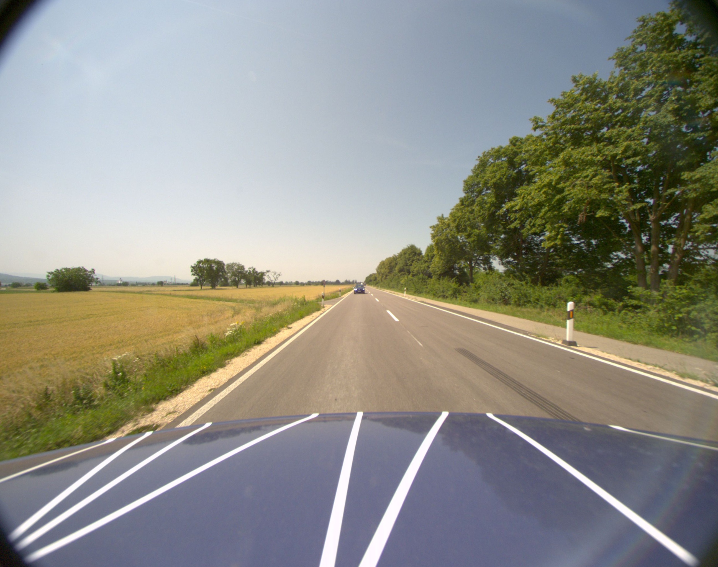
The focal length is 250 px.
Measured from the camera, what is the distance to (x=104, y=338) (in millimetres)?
11303

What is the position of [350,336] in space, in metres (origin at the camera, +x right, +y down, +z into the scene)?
(-0.31, 1.61, 8.05)

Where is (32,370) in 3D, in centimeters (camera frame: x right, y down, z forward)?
(-910, 233, 701)

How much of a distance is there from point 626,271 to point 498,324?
11.1 m

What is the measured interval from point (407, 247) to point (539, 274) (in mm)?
51718

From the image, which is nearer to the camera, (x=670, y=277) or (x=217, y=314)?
(x=670, y=277)

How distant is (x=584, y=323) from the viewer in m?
10.3

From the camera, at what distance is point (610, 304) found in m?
23.4

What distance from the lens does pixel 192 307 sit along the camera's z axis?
24.7 metres

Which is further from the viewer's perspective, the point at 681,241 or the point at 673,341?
the point at 681,241

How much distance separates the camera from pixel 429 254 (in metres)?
51.4

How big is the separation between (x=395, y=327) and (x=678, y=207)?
16007 mm

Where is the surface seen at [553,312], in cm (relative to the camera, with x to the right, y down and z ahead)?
(977, 130, 1274)

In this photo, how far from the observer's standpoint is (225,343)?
26.5 feet

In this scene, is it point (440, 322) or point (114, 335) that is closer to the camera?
point (440, 322)

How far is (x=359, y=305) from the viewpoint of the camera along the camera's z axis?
19080 mm

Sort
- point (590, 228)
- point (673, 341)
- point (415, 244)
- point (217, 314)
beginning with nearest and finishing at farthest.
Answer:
point (673, 341) → point (590, 228) → point (217, 314) → point (415, 244)

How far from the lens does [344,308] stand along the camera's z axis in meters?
17.3

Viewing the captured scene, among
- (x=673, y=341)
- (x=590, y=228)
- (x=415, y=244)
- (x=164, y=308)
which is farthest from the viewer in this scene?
(x=415, y=244)

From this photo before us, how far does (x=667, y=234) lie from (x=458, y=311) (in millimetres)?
11018

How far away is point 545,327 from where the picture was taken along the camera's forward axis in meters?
10.8

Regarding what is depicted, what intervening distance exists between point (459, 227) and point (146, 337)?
2370 centimetres

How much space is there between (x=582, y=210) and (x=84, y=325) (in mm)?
28565
